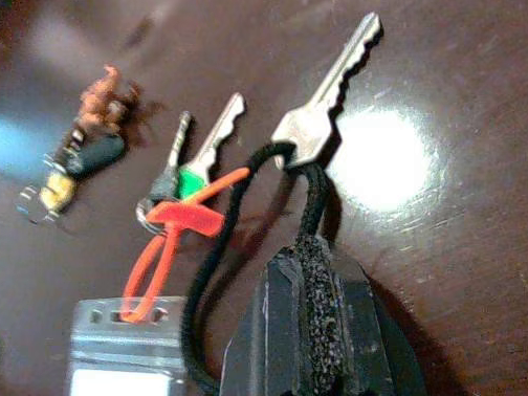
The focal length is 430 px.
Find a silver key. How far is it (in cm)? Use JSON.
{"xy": [303, 127], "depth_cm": 12.5}
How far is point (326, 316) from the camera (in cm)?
7.7
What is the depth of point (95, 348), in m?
0.150
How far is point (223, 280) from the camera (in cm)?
12.7
